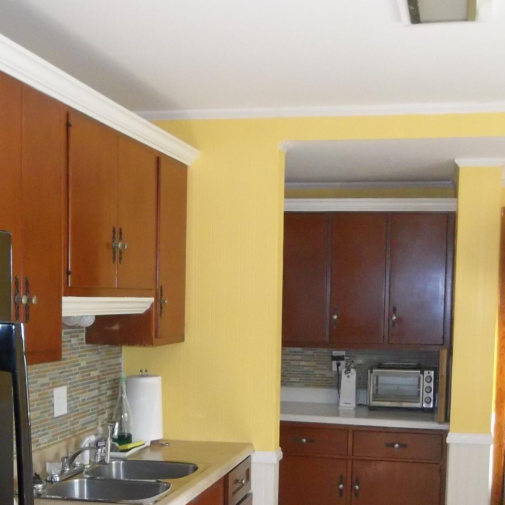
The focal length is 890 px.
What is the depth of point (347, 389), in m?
5.381
